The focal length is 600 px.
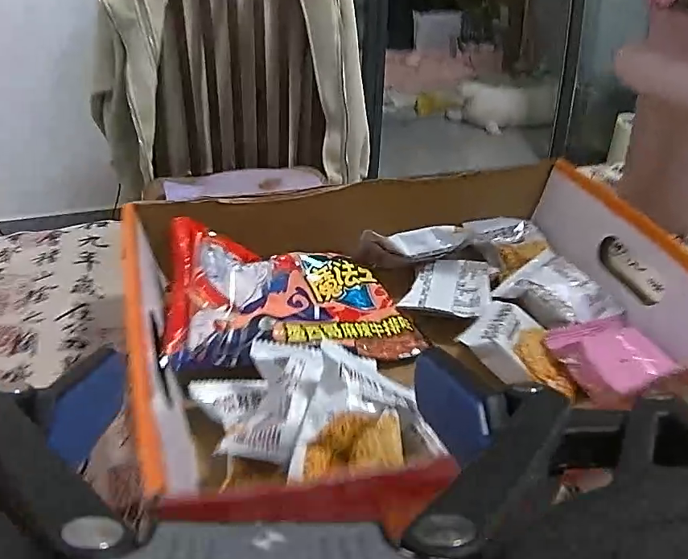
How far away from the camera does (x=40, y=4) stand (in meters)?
1.337

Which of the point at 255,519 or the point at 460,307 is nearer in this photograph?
the point at 255,519

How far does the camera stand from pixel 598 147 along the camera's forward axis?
2503 mm

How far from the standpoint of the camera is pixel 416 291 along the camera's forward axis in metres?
0.384

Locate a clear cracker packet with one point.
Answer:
(344,435)

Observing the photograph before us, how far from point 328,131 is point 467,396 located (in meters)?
1.174

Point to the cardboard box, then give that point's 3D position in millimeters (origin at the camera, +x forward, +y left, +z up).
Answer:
(650, 286), at (363, -204, -10)

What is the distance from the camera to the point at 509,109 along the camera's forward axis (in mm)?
2759

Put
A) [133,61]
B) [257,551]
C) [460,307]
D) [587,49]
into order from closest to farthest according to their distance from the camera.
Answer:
[257,551] < [460,307] < [133,61] < [587,49]

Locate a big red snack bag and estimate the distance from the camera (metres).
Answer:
(281, 311), 0.339 metres

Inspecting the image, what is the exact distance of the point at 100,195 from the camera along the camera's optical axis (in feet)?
5.554

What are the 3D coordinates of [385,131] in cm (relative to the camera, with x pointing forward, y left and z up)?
(270.5, -19.5, 67.4)

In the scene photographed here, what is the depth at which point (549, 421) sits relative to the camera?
0.304 ft

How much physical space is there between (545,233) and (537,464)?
0.403 metres

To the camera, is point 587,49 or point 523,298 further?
point 587,49

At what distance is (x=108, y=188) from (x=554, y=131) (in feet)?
6.018

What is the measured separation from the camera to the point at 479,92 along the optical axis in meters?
2.777

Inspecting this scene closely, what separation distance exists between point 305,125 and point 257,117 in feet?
0.341

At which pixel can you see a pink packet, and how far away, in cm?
[607, 360], 32.0 cm

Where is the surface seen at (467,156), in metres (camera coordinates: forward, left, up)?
(2.523, -0.541, 0.519)

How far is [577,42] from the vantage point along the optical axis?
87.77 inches
